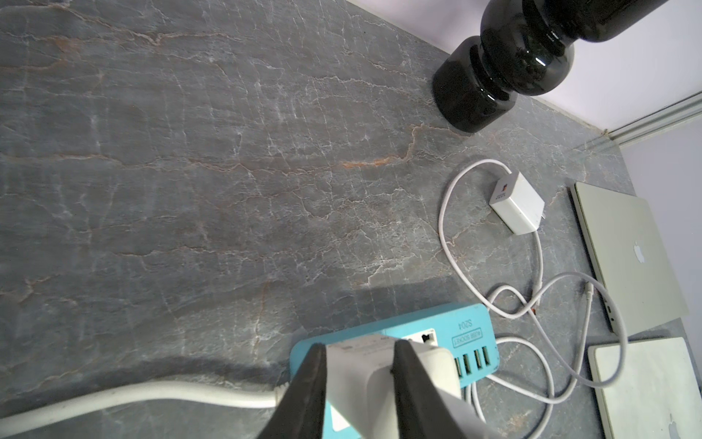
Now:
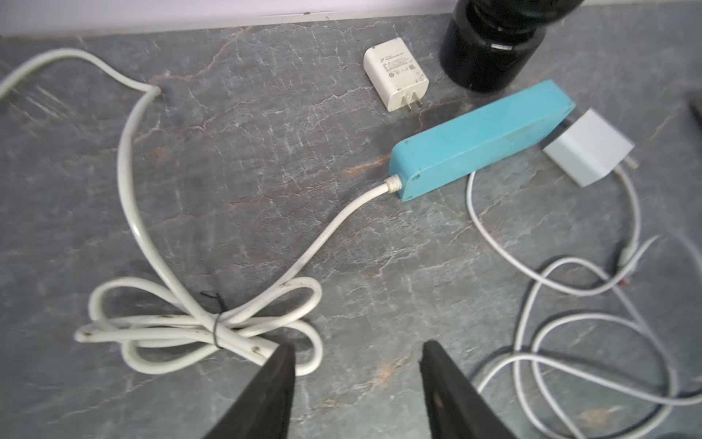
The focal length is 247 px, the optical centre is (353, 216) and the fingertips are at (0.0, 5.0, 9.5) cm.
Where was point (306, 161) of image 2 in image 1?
[299, 138]
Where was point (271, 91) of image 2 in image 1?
[263, 39]
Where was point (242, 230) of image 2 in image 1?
[203, 201]
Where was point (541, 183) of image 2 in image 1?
[493, 220]
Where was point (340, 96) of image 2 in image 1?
[342, 81]
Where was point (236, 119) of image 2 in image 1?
[211, 52]
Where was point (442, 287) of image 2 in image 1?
[422, 302]
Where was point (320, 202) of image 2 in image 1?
[311, 190]
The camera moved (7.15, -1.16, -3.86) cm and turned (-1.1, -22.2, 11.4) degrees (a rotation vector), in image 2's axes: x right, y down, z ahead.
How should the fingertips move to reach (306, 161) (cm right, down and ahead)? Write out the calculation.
In image 1: (299, 138)
Lens distortion: small
With the camera's turn undone = (299, 138) rotated by (1.1, 22.2, -11.4) degrees = (381, 137)
Disparity in x = 381 - 306 = 75 px
Pixels from centre = 381 - 353 = 28 px
Depth = (focal length * move right - pixels from centre * move ahead) / disparity = (247 * 7.15 - 28 * (-3.86)) / 75 = (1766.05 - (-108.08)) / 75 = 1874.13 / 75 = 25.0 cm
Right of the camera: about -4.8 cm
Down from the camera: about -5.2 cm
From the fingertips = (right, down, depth) - fingertips = (-4.8, -5.2, 25.0) - (0.0, 5.0, 9.5) = (-4.8, -10.2, 15.5) cm
Would the fingertips close on that exact spot? no
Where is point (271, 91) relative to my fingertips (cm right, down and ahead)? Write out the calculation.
In image 1: (263, 39)
Lens distortion: small
With the camera's turn undone = (263, 39) rotated by (1.1, 22.2, -11.4) degrees = (331, 58)
Disparity in x = 331 - 271 = 60 px
Pixels from centre = 331 - 353 = -22 px
Depth = (focal length * move right - pixels from centre * move ahead) / disparity = (247 * 7.15 - (-22) * (-3.86)) / 60 = (1766.05 - 84.92) / 60 = 1681.13 / 60 = 28.0 cm
Right of the camera: about -9.3 cm
Down from the camera: about -13.3 cm
From the fingertips = (right, down, depth) - fingertips = (-9.3, -13.3, 28.0) - (0.0, 5.0, 9.5) = (-9.3, -18.3, 18.5) cm
Would the fingertips close on that exact spot? no
